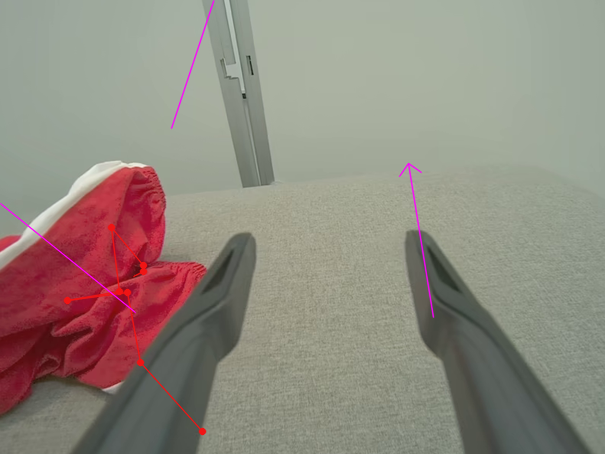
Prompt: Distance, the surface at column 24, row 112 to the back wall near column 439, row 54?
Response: 756mm.

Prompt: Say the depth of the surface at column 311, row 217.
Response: 394mm.

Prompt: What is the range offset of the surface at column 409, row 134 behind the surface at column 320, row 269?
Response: 390mm.

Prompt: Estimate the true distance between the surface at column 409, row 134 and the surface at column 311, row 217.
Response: 402mm.

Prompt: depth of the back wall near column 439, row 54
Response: 641mm.

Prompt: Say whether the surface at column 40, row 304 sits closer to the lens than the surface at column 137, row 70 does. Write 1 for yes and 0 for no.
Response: 1

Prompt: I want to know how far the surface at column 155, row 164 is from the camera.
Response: 730mm.

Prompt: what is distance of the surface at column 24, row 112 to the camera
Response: 684mm.

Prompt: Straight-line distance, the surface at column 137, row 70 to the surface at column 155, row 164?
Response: 173mm.

